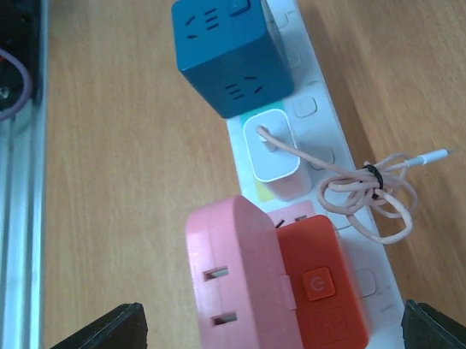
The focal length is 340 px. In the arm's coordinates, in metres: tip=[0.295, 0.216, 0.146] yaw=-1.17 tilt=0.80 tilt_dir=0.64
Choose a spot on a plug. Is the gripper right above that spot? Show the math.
Plug: pixel (228, 43)
Where the gripper would land: (287, 321)
Offset right in the image ≈ -0.039 m
Offset up in the image ≈ 0.150 m
Image right, in the arm's axes = (cos(yaw), sin(yaw)) = (cos(-1.17), sin(-1.17)) = (0.390, -0.921)
Image up, in the arm's axes = (-sin(yaw), cos(yaw)) = (0.921, 0.390)
Move = offset right × image right + offset up × image up = -0.039 × (0.390, -0.921) + 0.150 × (0.921, 0.390) = (0.123, 0.094) m
Target = tip + move = (0.295, 0.216) + (0.123, 0.094) = (0.418, 0.310) m
Length of the move = √(0.123² + 0.094²) = 0.155 m
Lined up (within 0.02 m)? 0.155 ≥ 0.02, so no
